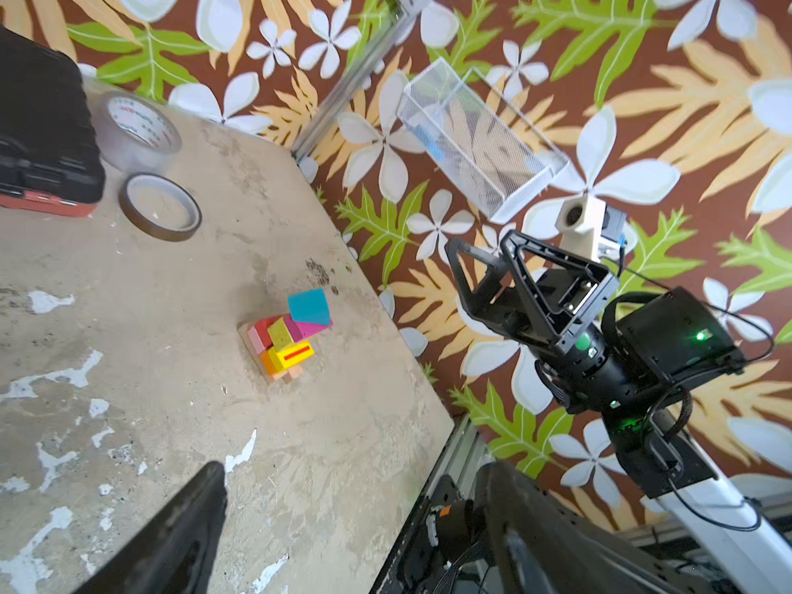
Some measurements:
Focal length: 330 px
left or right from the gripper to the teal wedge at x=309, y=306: Left
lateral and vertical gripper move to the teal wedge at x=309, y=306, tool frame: Left: 0.050 m, down: 0.092 m
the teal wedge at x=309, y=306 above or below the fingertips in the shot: Above
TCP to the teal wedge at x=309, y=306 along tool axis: 0.268 m
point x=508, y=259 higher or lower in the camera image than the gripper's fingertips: Higher
